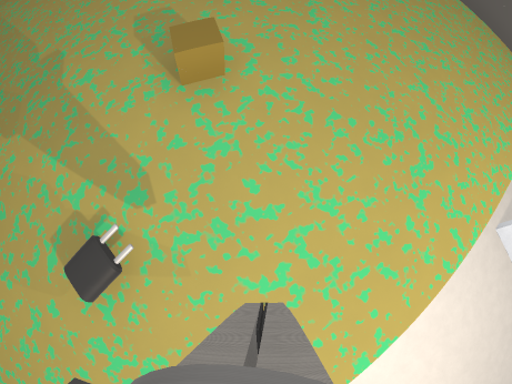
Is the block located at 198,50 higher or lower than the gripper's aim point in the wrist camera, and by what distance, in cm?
17.1 cm up
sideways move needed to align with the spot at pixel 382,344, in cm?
8.6 cm to the right
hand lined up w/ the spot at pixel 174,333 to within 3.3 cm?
no
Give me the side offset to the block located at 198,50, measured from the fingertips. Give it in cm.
5.8 cm to the left
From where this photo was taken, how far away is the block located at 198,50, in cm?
17.6 cm
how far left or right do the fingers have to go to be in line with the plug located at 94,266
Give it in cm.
11.7 cm to the left
